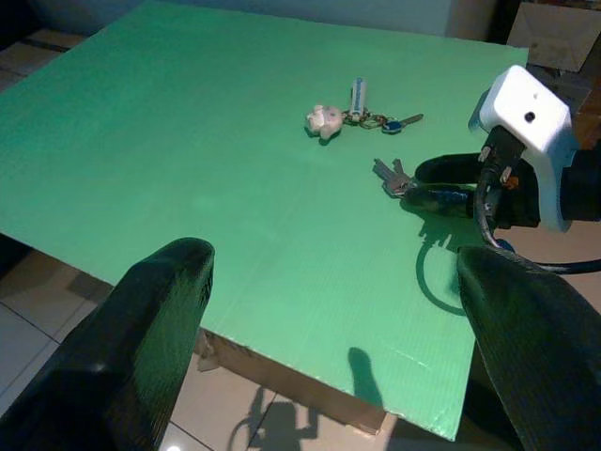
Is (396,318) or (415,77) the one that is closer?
(396,318)

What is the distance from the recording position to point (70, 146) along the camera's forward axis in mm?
394

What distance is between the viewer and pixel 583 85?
0.872 m

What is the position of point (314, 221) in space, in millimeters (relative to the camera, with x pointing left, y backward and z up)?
(-9, -314, 4)

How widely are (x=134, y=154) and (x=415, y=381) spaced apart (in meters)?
0.326

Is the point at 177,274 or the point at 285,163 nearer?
the point at 177,274

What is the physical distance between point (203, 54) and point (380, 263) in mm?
376

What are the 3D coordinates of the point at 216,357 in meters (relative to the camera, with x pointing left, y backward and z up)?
(0.175, -0.759, -0.262)

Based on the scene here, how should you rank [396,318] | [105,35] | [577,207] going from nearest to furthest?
[577,207]
[396,318]
[105,35]

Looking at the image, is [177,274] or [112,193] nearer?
[177,274]

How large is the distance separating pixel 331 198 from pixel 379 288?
3.63 inches

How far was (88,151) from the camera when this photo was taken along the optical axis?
1.269 ft

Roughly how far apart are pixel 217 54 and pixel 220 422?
0.633 meters

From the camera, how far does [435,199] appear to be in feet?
0.958

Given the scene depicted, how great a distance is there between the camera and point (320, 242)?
0.988ft

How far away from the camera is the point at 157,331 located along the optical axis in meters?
0.065

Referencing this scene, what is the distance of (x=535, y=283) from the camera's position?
0.236 ft

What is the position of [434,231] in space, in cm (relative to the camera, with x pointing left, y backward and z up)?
(-10.4, -30.1, -0.4)

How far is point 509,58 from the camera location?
0.439m

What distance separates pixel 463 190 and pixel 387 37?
0.299 metres

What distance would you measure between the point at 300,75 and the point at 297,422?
0.606 metres

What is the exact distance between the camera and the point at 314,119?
362mm

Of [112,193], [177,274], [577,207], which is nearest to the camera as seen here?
[177,274]
